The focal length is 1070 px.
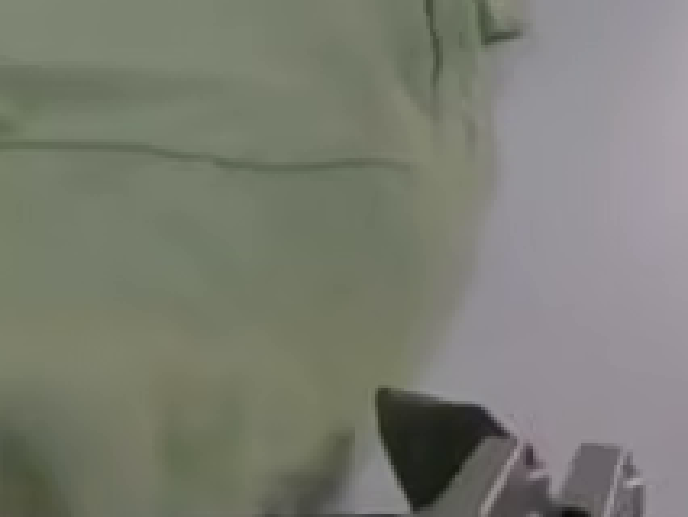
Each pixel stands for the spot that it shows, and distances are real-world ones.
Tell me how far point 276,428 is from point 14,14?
189mm

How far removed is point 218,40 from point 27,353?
5.85 inches

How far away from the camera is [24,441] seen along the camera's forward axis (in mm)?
235

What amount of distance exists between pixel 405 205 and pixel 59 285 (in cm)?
10.1

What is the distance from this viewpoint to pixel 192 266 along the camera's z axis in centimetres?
26.9

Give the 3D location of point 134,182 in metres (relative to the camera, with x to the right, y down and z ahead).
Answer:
(-0.058, -0.021, 0.291)

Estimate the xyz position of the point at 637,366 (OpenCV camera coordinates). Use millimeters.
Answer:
(70, 26, 279)

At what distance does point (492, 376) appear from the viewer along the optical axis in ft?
0.883

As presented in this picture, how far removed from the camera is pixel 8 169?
0.286m

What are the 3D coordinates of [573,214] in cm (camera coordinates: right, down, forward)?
(6.4, -1.3, 32.2)

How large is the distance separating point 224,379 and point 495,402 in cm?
6.5

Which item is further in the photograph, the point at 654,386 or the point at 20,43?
the point at 20,43

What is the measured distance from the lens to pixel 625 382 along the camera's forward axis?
274mm

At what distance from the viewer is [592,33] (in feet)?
1.314

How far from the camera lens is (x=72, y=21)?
35.0 cm

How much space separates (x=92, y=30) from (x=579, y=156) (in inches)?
6.32

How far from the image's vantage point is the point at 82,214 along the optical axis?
27.7 centimetres

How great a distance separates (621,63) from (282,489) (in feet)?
0.743

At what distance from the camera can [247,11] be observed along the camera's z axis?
366 millimetres

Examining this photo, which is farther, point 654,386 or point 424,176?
point 424,176
